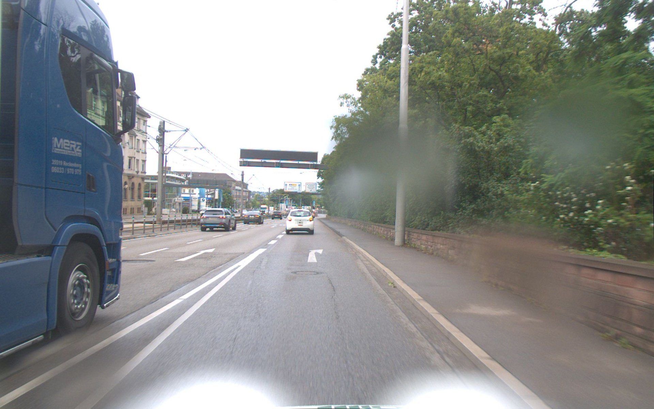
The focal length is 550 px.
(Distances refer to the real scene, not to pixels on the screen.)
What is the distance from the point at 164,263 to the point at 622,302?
1034cm

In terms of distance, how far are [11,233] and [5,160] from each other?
0.60 metres

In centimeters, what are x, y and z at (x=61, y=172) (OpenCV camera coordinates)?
(-271, -27, 551)

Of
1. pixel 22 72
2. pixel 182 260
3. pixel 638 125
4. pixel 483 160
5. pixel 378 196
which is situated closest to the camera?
pixel 22 72

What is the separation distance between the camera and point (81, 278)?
20.0 feet

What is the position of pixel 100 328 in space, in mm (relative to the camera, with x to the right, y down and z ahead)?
(-2763, 1439, 6545)

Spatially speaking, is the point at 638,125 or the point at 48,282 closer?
the point at 48,282

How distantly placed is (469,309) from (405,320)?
968mm

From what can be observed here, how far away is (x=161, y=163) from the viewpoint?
43.9m

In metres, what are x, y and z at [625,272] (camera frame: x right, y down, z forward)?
(3.34, 0.78, 6.27)

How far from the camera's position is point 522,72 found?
2248 centimetres

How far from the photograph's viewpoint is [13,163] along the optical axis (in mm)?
4848

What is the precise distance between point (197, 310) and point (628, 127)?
24.4 ft

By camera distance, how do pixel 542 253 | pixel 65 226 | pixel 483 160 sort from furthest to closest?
1. pixel 483 160
2. pixel 542 253
3. pixel 65 226

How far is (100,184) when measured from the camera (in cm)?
659

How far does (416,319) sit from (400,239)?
1345 centimetres

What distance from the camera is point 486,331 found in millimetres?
6345

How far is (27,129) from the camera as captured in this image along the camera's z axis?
4.94 m

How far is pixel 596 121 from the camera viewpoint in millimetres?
9752

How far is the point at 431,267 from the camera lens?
41.7 ft

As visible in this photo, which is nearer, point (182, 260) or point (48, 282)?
point (48, 282)

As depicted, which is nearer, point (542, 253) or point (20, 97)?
point (20, 97)

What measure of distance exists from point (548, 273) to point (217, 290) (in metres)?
5.39
